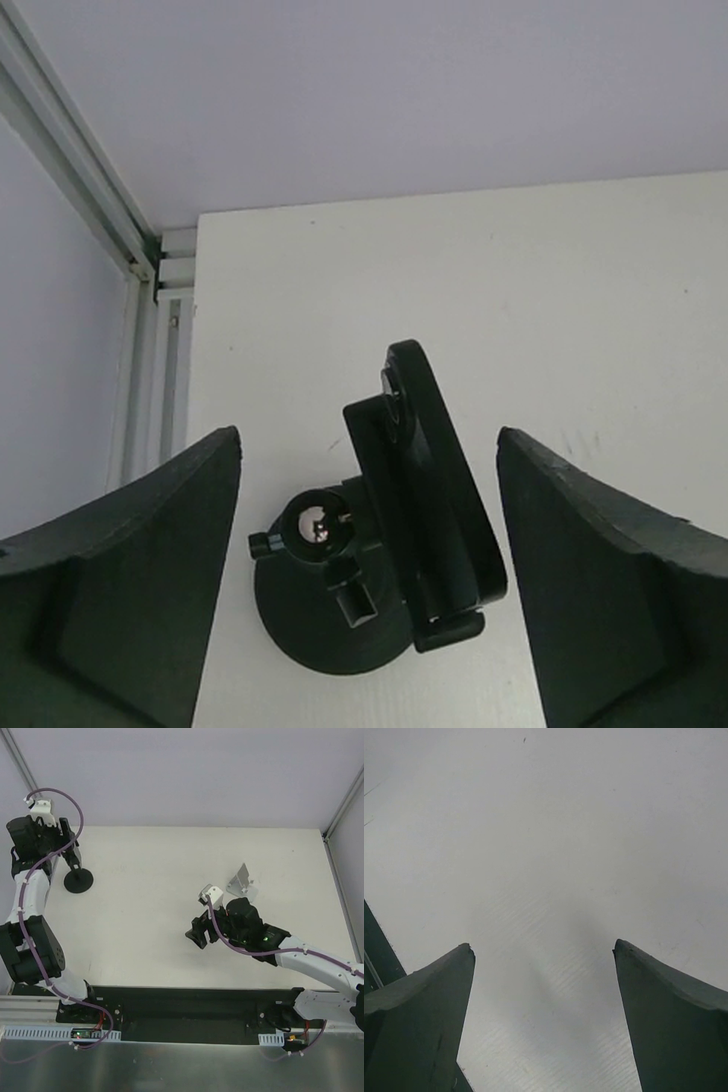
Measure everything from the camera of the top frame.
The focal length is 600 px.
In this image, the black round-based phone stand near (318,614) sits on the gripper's left.
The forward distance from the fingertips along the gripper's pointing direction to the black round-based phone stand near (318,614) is 3.1 centimeters.
